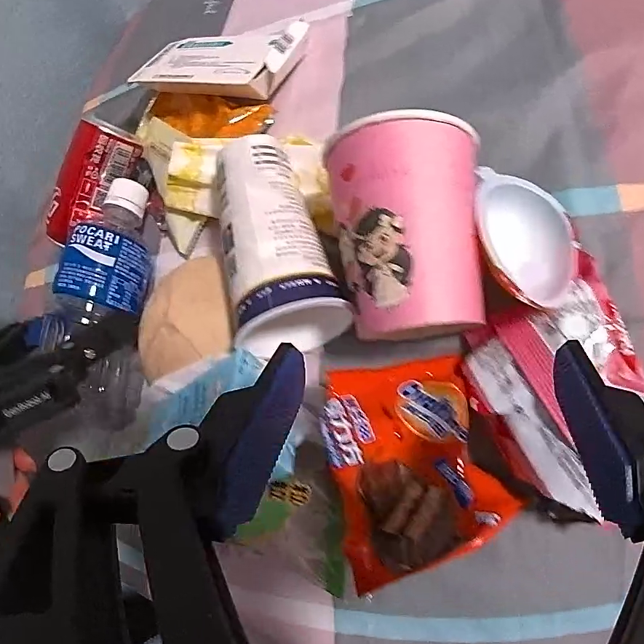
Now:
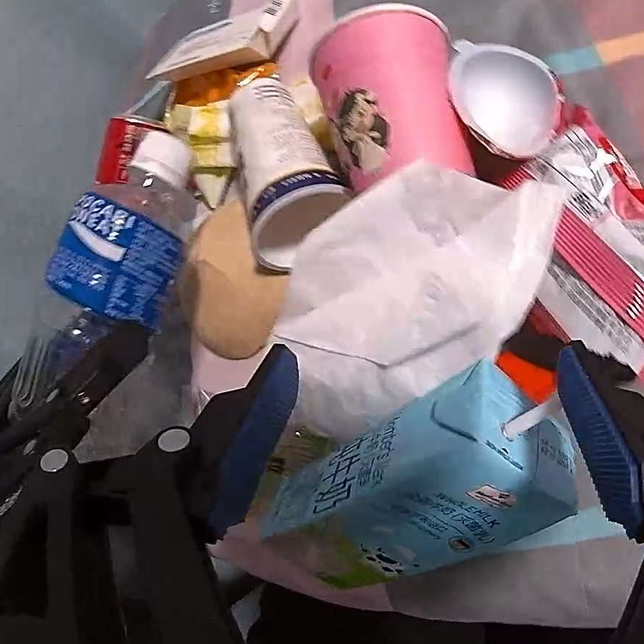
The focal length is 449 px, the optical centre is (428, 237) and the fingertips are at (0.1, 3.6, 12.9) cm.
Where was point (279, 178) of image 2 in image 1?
[276, 278]
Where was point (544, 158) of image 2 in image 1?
[553, 319]
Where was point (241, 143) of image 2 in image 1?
[232, 213]
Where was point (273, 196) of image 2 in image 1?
[269, 300]
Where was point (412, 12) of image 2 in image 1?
[449, 123]
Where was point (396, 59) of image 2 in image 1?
[427, 179]
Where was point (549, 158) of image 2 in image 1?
[558, 319]
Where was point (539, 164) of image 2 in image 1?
[548, 322]
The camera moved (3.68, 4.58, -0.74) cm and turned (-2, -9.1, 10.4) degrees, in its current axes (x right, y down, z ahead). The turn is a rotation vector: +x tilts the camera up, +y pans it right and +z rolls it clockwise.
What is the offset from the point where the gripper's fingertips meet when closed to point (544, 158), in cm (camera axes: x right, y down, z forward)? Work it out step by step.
In image 1: (553, 319)
Lens distortion: small
With the camera's turn undone = (553, 319) rotated by (2, 9.1, -10.4) degrees = (645, 276)
Disparity in y = 276 - 158 = 118 px
Pixels from centre = 276 - 237 = 39 px
Depth = (focal length * move down - pixels from centre * move ahead) / disparity = (449 * 4.58 - 39 * (-0.74)) / 118 = (2056.42 - (-28.86)) / 118 = 2085.28 / 118 = 17.7 cm
Right of the camera: about 4.7 cm
Down from the camera: about -3.2 cm
Offset = (right, down, depth) - fingertips = (4.7, -3.2, 17.7) - (0.1, 3.6, 12.9) = (4.6, -6.8, 4.8) cm
Would the fingertips close on that exact spot? no
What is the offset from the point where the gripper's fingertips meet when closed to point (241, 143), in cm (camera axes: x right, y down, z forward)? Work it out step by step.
In image 1: (232, 213)
Lens distortion: too large to triangulate
Depth by eye: about 21.9 cm
Right of the camera: about -9.9 cm
Down from the camera: about -5.0 cm
Offset = (right, down, depth) - fingertips = (-9.9, -5.0, 21.9) - (0.1, 3.6, 12.9) = (-10.0, -8.6, 9.0) cm
Would the fingertips close on that exact spot? no
